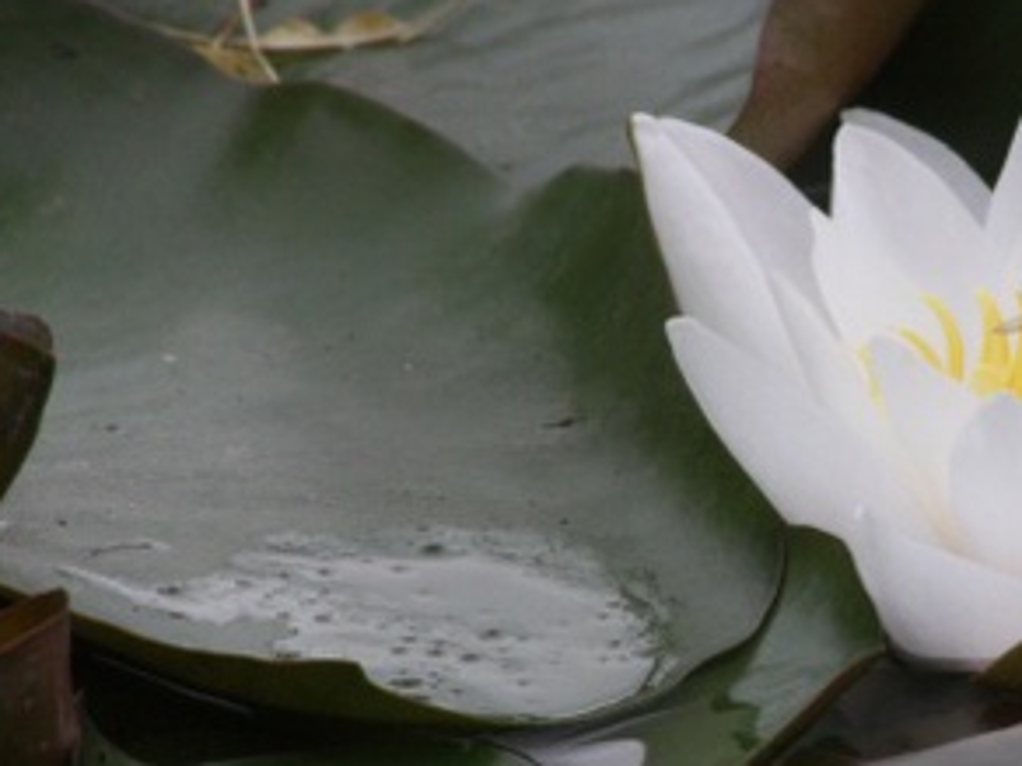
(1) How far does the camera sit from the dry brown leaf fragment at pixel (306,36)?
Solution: 61.3 cm.
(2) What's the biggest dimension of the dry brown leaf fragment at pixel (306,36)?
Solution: 3.9 cm.
